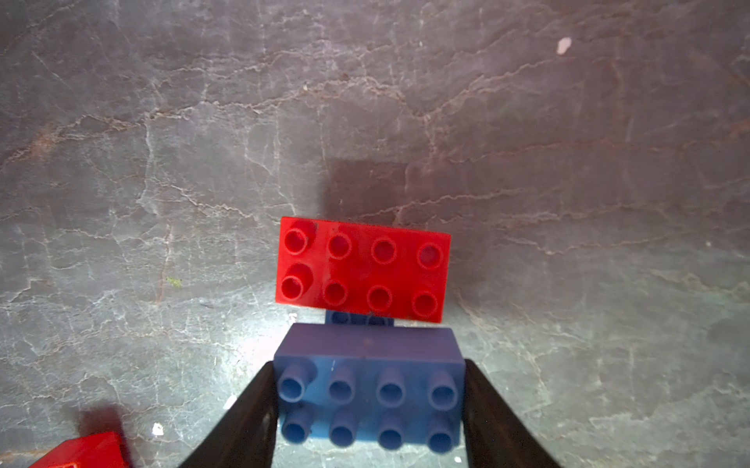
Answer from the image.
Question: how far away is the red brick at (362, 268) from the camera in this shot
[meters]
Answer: 0.096 m

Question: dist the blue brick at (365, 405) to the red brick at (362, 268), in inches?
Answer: 1.6 in

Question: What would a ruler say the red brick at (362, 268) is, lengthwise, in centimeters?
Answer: 6.3 cm

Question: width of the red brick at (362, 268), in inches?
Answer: 1.2 in

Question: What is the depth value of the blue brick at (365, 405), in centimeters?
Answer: 8.7 cm

